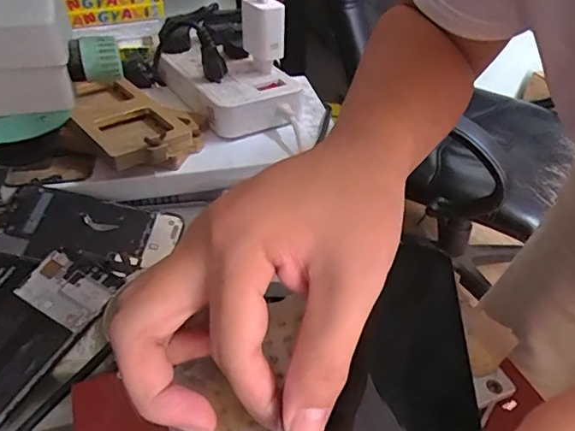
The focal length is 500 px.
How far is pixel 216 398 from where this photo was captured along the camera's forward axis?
0.760 feet

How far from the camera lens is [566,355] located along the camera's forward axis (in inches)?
21.54

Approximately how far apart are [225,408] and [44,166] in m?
0.344

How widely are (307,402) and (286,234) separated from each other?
66mm

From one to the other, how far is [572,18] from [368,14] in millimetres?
824

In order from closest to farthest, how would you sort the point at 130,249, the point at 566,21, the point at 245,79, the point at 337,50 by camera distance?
the point at 566,21 → the point at 130,249 → the point at 245,79 → the point at 337,50

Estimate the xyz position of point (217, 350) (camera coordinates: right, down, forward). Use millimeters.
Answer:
(-28, 54, 199)

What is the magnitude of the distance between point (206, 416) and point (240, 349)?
0.114 feet

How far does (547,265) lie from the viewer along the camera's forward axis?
0.558 m

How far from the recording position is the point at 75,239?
1.378 feet

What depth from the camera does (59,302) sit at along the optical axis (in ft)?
1.226

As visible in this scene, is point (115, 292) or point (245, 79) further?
point (245, 79)

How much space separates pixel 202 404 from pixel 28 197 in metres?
0.318

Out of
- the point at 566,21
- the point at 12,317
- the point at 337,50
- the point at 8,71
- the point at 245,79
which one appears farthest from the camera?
the point at 337,50

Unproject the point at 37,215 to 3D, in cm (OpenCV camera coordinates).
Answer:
(-21.5, 0.0, 43.5)

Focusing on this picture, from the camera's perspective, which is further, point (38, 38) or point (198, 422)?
point (38, 38)

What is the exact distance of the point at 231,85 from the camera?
1.731 feet

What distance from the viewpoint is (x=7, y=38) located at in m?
0.322

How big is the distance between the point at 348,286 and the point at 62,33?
0.281m

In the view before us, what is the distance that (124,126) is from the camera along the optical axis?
1.601 ft

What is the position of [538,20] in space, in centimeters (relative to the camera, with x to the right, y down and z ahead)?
(16.0, -12.4, 31.0)

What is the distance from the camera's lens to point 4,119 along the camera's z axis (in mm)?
357
